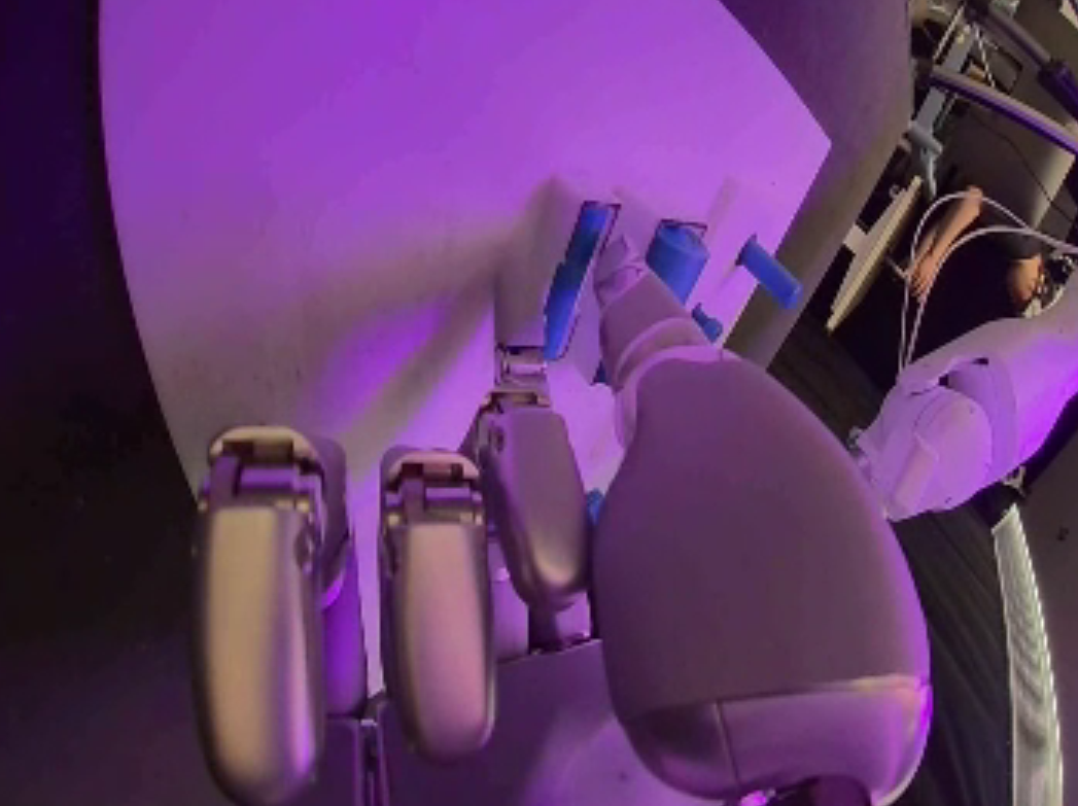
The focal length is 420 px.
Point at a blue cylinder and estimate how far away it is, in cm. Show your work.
Pixel: (677, 254)
Edge pixels: (648, 244), (701, 271)
Size in pixels = √((701 − 648)² + (271 − 244)²) = 59 px
Actual size ≈ 2.2 cm
Distance = focal length × actual size ÷ size in pixels = 420 × 2.2 ÷ 59 = 15.7 cm
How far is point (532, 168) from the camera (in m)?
0.111
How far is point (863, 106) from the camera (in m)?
0.287
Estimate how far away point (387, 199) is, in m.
0.086
